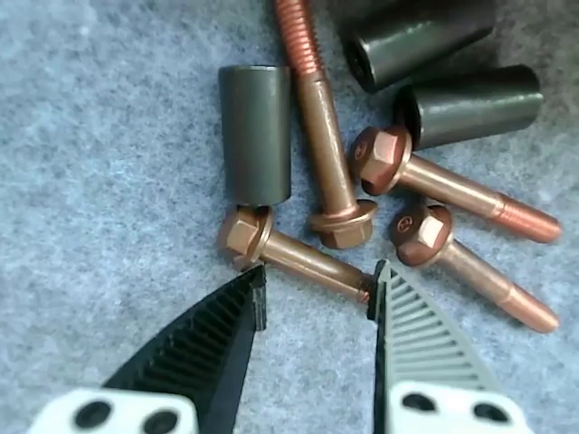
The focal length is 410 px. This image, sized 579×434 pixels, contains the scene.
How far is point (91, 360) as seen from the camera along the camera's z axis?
136 mm

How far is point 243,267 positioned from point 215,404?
55mm

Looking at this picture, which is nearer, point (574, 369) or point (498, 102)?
point (498, 102)

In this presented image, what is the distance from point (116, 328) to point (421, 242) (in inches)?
4.07

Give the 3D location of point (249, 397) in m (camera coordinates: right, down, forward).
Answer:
(-0.015, 0.067, 0.151)

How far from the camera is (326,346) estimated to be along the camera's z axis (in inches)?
5.95

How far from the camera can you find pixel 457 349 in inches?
3.60

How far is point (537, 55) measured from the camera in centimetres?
13.2

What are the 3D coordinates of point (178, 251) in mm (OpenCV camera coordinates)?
(-36, 12, 132)

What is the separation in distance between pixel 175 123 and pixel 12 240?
0.060 meters

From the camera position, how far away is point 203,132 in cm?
12.4

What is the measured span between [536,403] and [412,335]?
12.2cm

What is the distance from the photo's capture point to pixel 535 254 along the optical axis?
0.506ft

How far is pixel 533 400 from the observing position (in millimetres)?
174

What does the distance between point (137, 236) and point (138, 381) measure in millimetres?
56

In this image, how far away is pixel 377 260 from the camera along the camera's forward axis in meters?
0.145

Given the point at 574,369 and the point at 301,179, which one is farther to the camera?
the point at 574,369

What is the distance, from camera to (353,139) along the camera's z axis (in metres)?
0.131

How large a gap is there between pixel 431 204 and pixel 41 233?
124 millimetres

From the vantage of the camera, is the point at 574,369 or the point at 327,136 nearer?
the point at 327,136

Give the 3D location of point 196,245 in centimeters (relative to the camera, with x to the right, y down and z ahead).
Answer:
(-3.0, 1.0, 13.3)
